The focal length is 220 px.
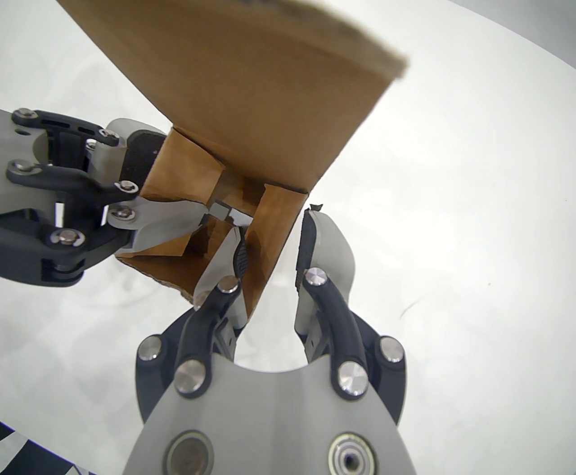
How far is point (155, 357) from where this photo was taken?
6.6cm

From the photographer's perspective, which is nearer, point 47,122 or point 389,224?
point 47,122

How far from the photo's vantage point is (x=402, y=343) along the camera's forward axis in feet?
0.642

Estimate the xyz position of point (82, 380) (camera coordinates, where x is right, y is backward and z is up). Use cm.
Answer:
(-19.9, -20.5, -15.2)

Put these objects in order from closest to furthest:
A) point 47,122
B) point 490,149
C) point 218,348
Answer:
point 218,348 → point 47,122 → point 490,149

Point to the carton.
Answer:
(252, 90)

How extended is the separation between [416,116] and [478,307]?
0.188 meters

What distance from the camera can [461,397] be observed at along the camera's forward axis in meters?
0.196

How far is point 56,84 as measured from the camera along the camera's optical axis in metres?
0.193

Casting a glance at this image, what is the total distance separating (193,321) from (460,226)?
231 millimetres

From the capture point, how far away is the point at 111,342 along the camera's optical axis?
20.2 cm

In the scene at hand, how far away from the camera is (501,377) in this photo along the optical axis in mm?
194

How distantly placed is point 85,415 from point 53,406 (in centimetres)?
4.1

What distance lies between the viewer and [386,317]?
0.640 ft

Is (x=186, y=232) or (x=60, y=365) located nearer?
(x=186, y=232)

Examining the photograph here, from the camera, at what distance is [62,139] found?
9.7 cm

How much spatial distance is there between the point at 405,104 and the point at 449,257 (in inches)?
5.74

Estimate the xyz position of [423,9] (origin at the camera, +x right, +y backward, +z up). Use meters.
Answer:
(0.137, -0.180, 0.208)
